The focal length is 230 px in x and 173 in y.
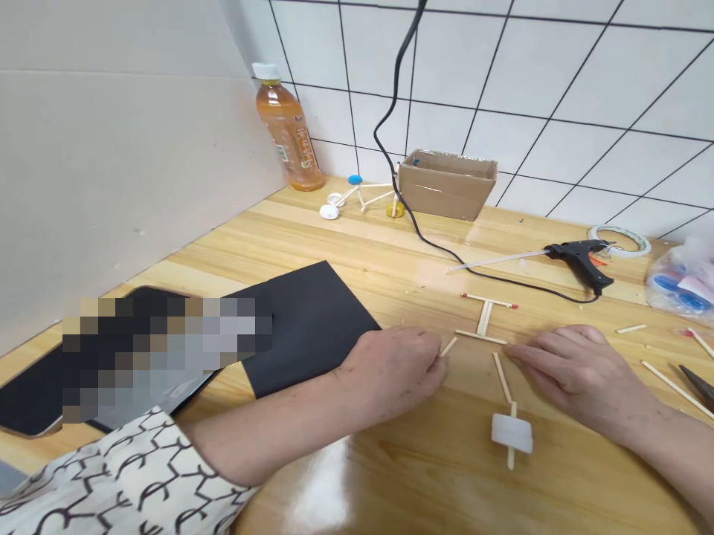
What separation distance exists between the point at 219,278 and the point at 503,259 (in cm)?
39.9

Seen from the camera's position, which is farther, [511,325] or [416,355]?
[511,325]

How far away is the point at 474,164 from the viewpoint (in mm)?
362

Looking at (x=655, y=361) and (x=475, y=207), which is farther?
(x=475, y=207)

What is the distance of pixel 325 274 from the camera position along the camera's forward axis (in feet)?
1.094

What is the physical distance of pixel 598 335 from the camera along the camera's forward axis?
179 mm

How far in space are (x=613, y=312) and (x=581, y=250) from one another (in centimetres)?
12.3

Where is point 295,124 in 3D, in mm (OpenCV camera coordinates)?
(-87, -281, 369)

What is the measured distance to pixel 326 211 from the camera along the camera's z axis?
1.302 ft

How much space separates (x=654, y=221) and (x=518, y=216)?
0.228 meters

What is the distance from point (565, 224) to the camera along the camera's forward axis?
367 mm

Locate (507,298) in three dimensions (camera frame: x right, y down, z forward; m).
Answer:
(0.198, 0.054, 0.274)

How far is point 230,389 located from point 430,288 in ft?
0.817

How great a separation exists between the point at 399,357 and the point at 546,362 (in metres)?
0.129

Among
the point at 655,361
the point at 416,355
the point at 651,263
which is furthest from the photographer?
the point at 651,263

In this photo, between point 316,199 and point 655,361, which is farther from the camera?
point 316,199

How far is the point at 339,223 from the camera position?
1.340 feet

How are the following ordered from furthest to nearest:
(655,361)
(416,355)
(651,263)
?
(651,263) → (655,361) → (416,355)

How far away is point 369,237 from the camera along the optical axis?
14.85 inches

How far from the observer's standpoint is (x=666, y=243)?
0.307 meters

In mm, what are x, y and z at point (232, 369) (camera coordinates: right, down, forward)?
(-120, 135, 261)

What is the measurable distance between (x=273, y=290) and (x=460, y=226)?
318mm

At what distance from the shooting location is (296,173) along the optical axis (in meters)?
0.446
